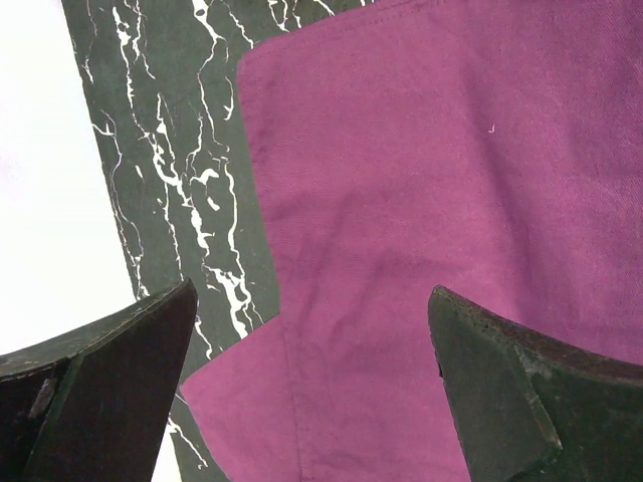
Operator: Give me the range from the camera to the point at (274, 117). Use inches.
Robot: 10.0 inches
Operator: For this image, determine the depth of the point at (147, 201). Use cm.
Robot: 30.3 centimeters
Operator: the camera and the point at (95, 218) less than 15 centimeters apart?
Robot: no
